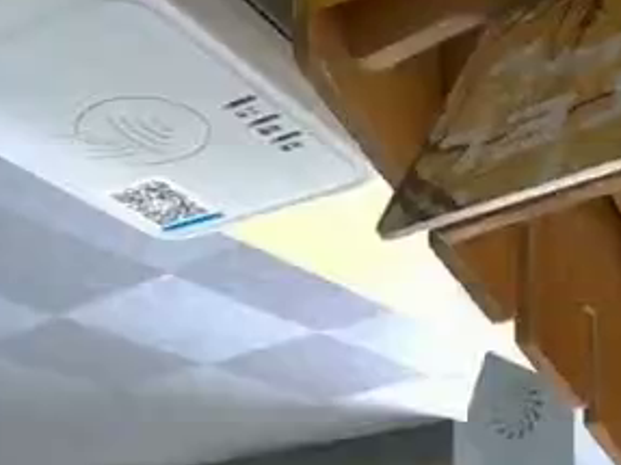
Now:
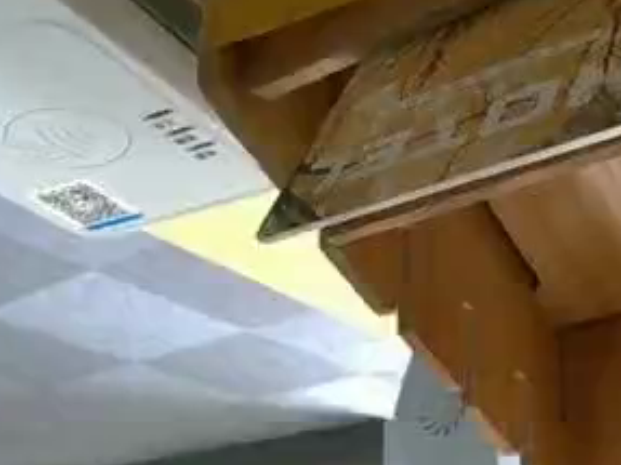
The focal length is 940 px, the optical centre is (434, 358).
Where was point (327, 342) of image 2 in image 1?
[399, 344]
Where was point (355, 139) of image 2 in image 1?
[496, 109]
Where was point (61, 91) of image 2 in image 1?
[135, 78]
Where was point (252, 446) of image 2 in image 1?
[321, 447]
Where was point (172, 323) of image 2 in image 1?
[243, 325]
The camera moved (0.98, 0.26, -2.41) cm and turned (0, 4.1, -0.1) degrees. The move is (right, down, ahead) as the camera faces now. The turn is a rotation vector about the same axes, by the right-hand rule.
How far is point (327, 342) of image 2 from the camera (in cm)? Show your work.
In image 1: (399, 344)
Lens distortion: small
Without the rotation = (399, 344) rotated by (0, -4.1, 0.1) degrees = (331, 344)
Parallax in x = 331 - 327 = 4 px, too small to triangulate
Estimated depth ≈ 267.5 cm
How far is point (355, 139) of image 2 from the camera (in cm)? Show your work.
In image 1: (496, 109)
Lens distortion: small
Without the rotation = (496, 109) rotated by (0, -4.1, 0.1) degrees = (429, 110)
Parallax in x = 429 - 355 = 74 px
Pixels from centre = 429 - 434 = -5 px
Depth = (focal length · move right - pixels from centre · move ahead) / parallax = (940 · 0.98 - (-5) · (-2.41)) / 74 = (921.2 - 12.05) / 74 = 909.15 / 74 = 12.3 cm
